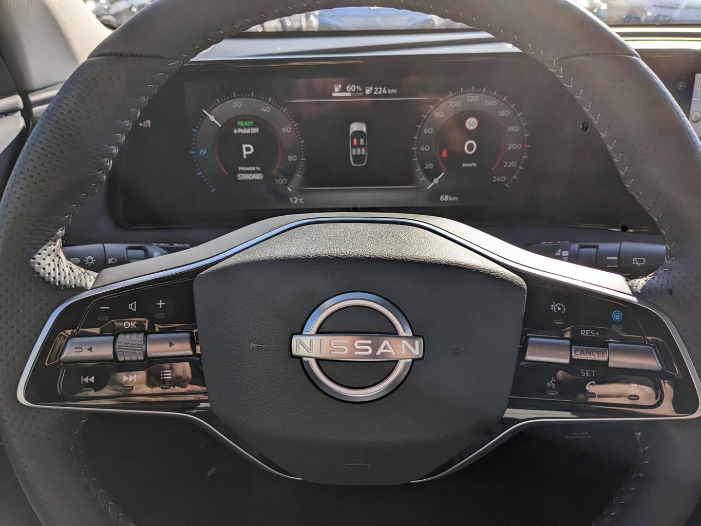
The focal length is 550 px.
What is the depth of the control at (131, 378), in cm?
28.7
